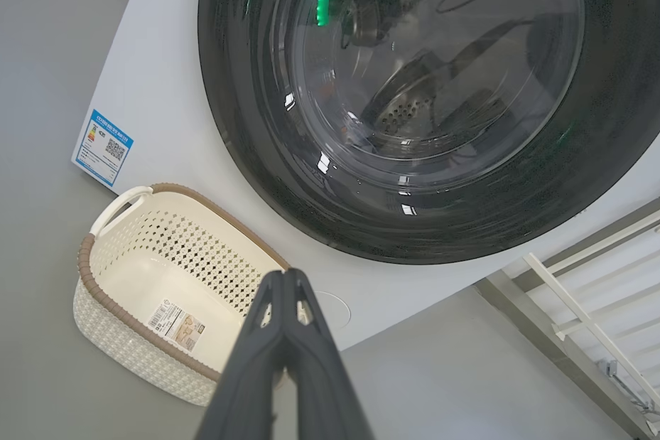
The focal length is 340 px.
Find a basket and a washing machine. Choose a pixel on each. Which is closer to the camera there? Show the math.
Basket: at (172, 261), depth ≈ 55.7 cm
Washing machine: at (425, 119), depth ≈ 39.8 cm
Comparison: 39.8 < 55.7
Answer: washing machine
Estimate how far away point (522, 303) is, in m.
1.26
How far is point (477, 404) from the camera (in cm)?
88.9
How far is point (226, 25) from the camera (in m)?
0.35
